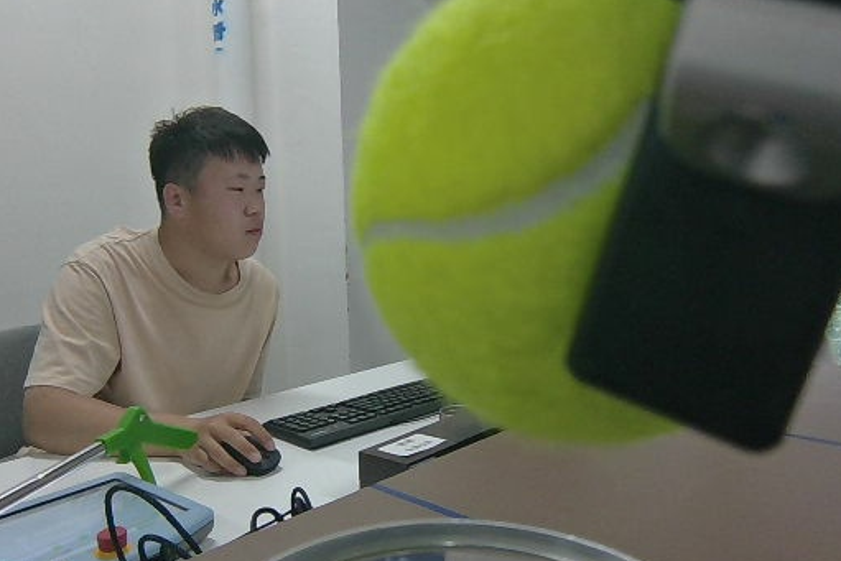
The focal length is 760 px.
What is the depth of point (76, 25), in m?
2.353
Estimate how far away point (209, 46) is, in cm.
259.5
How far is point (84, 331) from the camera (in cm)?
126.0
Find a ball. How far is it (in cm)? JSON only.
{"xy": [502, 124], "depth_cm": 12.6}
